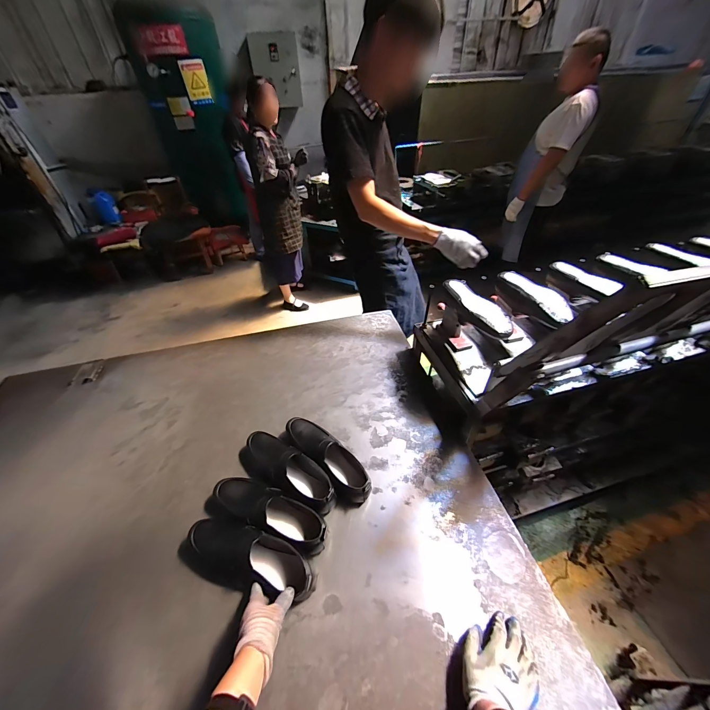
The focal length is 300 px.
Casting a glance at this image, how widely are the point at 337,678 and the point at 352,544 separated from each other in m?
0.21

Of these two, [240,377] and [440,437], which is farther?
[240,377]

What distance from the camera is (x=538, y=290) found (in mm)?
878

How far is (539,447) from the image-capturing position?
98.4 cm

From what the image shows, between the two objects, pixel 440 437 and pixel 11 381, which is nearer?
pixel 440 437

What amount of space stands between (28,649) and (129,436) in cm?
44.6

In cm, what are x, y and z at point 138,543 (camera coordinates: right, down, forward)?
(-48.2, 42.0, 67.7)

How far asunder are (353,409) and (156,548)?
22.28 inches

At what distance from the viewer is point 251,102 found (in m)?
1.85

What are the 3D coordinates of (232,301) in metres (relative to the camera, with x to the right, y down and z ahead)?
(-1.077, -0.469, 2.685)

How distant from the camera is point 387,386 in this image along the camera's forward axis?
1005mm

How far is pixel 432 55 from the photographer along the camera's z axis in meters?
0.97

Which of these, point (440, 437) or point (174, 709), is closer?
point (174, 709)

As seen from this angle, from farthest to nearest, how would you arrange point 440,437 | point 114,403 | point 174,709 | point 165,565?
point 114,403
point 440,437
point 165,565
point 174,709

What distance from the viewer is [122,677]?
1.745 feet

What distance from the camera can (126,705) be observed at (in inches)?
19.96

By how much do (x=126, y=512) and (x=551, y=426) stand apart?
50.29 inches

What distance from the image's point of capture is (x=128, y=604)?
1.986 ft

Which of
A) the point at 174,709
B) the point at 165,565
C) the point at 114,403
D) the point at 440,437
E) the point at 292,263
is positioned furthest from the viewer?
the point at 292,263

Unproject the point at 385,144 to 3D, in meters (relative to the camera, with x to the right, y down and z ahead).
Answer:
(0.115, -0.784, 1.134)

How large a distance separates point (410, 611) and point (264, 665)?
0.938 feet

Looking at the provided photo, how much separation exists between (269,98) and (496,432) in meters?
2.16

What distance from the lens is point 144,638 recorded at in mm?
567
